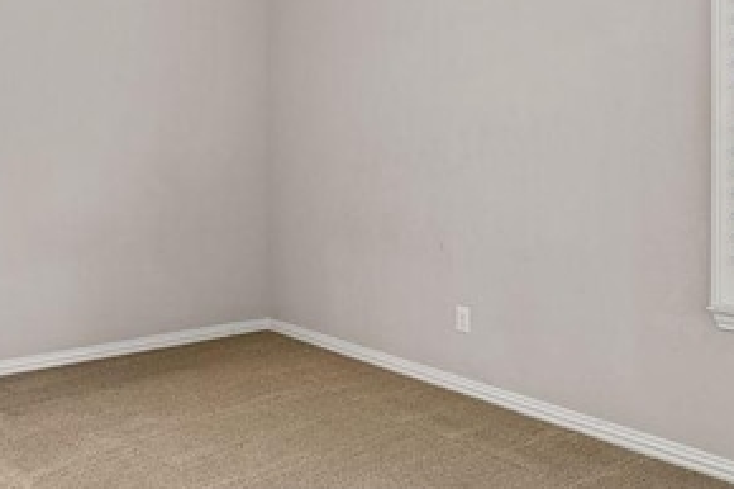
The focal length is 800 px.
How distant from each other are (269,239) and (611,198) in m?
2.46

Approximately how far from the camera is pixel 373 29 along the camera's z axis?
4382 mm

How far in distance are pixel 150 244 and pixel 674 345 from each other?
285cm

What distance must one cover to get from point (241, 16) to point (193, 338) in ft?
6.71

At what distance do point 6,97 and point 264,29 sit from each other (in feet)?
5.79

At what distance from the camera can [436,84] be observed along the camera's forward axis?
408cm

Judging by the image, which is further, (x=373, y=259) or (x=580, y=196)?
(x=373, y=259)

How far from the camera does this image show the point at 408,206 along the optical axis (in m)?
4.30

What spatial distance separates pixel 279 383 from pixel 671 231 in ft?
6.53

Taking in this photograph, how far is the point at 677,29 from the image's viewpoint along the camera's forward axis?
3143 mm

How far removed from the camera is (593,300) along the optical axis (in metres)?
3.54

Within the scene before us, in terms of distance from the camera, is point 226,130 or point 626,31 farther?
point 226,130

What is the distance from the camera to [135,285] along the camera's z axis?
15.2 feet

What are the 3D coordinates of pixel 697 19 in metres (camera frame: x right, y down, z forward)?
(1.22, -0.85, 3.08)

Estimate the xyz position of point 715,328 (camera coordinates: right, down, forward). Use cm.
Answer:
(127, 30, 317)

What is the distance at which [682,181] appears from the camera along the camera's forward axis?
320cm

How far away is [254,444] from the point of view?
3.33 meters

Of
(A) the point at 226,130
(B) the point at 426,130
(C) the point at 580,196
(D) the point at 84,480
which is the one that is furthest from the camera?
(A) the point at 226,130

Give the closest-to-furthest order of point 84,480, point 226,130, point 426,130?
point 84,480 < point 426,130 < point 226,130

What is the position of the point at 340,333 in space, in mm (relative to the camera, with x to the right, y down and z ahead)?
(-172, 508, 4779)

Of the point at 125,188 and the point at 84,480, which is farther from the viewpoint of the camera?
the point at 125,188

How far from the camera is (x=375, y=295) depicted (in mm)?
4533

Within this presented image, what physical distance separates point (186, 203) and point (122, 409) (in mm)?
1530
